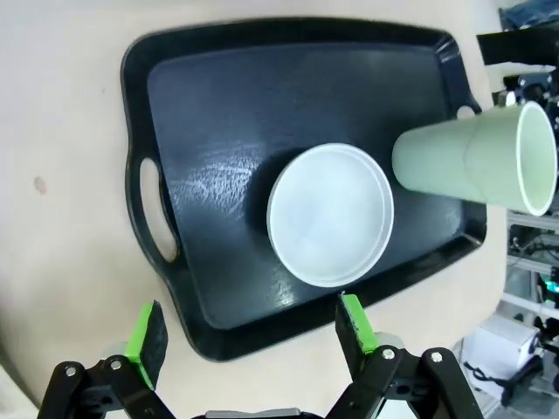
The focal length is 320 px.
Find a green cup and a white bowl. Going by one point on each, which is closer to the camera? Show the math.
Green cup: at (472, 161), depth: about 21.6 cm
White bowl: at (330, 226), depth: about 25.7 cm
Depths: 21.6 < 25.7
Closer: green cup
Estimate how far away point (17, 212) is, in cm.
21.6
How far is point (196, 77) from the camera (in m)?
0.254
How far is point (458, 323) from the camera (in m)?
0.407
